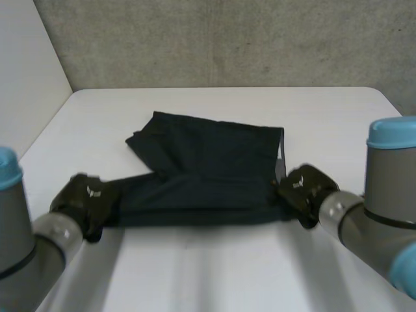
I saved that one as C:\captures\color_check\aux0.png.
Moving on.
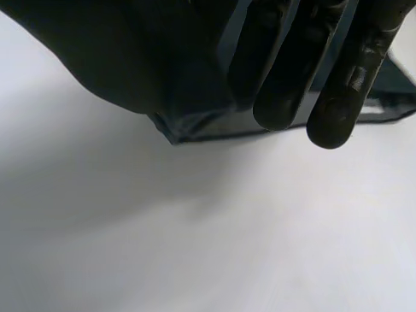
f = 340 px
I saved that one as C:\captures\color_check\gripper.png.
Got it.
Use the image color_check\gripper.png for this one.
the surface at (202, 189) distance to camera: 20 centimetres
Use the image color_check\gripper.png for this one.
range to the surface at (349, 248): 26 centimetres
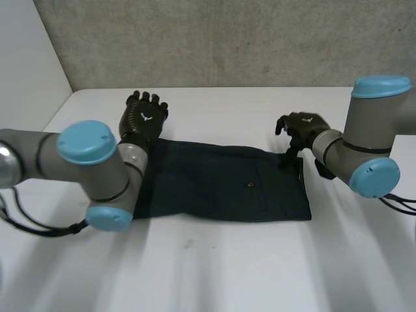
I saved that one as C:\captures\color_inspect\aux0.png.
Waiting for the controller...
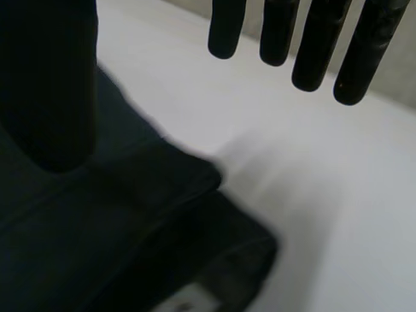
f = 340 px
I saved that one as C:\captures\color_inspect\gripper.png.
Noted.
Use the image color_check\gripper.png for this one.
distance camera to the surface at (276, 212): 23 centimetres
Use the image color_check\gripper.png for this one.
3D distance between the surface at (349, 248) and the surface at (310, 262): 5 centimetres
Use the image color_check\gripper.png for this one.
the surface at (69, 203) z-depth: 16 centimetres
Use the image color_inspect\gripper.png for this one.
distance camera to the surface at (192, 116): 29 centimetres
